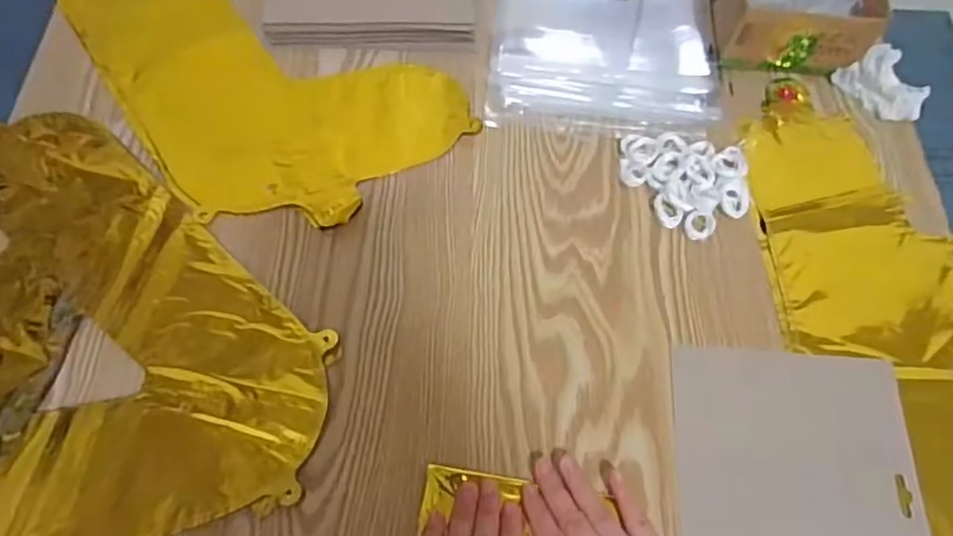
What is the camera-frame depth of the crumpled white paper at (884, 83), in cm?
56.5
